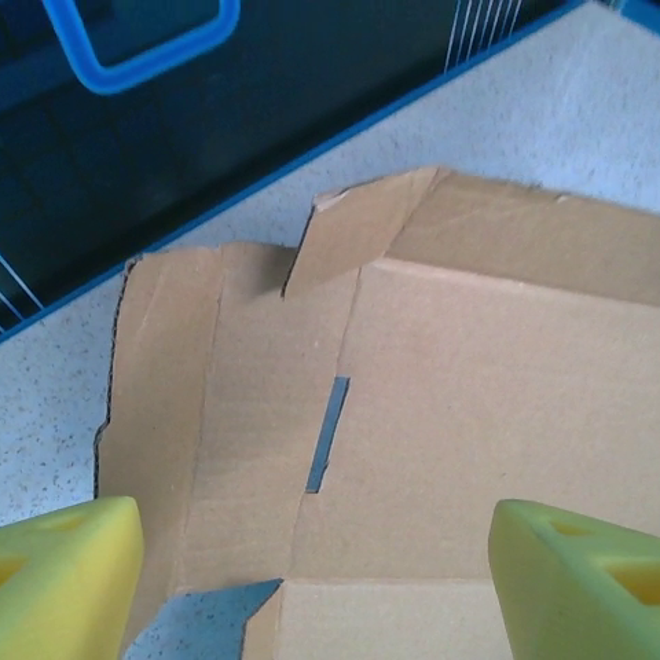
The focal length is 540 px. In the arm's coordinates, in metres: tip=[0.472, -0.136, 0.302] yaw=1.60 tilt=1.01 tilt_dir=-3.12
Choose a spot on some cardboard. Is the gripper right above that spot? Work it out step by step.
Cardboard: at (524, 347)
Where the gripper would land: (315, 605)
Error right in the image ≈ 0.092 m
Error up in the image ≈ 0.096 m
Image right, in the arm's axes = (cos(yaw), sin(yaw)) = (cos(1.60), sin(1.60)) = (-0.029, 1.000)
Image up, in the arm's axes = (-sin(yaw), cos(yaw)) = (-1.000, -0.029)
Move = error right × image right + error up × image up = 0.092 × (-0.029, 1.000) + 0.096 × (-1.000, -0.029) = (-0.099, 0.089) m
Goal = tip + move = (0.472, -0.136) + (-0.099, 0.089) = (0.373, -0.047) m
Distance to move = √((-0.099)² + 0.089²) = 0.133 m
Lined up (within 0.02 m)? 0.133 ≥ 0.02, so no
